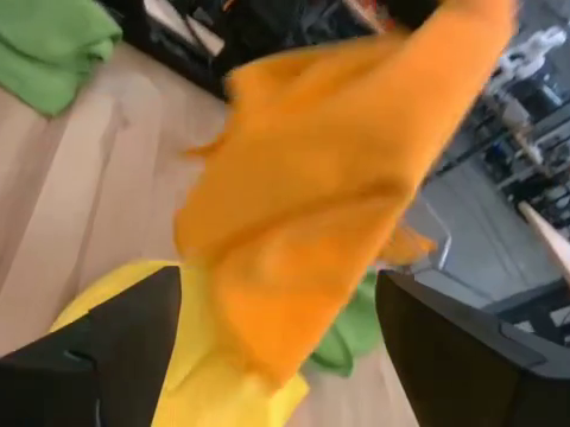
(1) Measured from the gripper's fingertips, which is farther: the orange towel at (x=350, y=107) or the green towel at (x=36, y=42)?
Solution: the green towel
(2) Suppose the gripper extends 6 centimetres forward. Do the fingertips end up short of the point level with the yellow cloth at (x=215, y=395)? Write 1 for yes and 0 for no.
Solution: 1
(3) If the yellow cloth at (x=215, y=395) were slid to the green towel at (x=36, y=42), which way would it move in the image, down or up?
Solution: up
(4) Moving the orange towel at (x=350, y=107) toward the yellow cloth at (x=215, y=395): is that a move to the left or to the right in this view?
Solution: left
